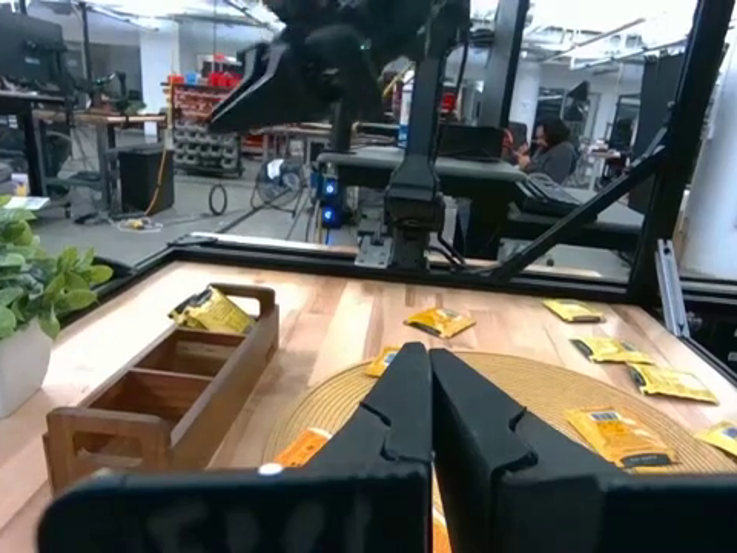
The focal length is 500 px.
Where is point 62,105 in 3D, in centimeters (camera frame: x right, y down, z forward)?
(-203.4, -113.9, 337.0)

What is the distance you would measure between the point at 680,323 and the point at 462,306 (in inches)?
12.14

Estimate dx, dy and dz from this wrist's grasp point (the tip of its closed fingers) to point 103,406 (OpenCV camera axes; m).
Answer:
(-0.207, 0.074, 0.257)

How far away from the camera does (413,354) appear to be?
0.322ft

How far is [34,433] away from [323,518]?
469mm

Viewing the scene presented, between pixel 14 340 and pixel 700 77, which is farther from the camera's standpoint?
pixel 700 77

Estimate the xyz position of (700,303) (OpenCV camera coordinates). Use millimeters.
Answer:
(565, 46, 816)

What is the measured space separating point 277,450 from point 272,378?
0.380ft

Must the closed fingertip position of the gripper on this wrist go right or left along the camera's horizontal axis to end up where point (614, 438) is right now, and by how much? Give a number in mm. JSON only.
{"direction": "right", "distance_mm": 203}

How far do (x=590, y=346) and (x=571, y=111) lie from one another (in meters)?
3.93

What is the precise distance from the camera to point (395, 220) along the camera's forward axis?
2.516 feet

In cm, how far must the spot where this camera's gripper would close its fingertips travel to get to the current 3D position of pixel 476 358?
46.3

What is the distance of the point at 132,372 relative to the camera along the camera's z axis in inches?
15.35

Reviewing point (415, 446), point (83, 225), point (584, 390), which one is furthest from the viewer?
point (83, 225)

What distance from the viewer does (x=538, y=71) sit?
4.09 m

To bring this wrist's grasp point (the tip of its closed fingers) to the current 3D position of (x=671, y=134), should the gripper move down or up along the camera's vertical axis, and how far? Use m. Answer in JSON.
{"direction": "up", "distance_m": 0.219}

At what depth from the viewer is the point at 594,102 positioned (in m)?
4.07

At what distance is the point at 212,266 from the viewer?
2.560 ft

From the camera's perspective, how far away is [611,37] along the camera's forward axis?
3836 mm

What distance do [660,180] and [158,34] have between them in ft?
15.63

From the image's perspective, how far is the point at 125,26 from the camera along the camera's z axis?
437.2cm

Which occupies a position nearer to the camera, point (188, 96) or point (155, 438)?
point (155, 438)

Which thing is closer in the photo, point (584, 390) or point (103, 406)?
point (103, 406)

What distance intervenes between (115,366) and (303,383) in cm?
19.0

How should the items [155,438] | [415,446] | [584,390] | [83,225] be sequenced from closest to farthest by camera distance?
[415,446] < [155,438] < [584,390] < [83,225]

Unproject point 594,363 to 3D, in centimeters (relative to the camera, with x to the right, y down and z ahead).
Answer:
(27.2, 10.4, 58.4)

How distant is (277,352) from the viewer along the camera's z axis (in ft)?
1.81
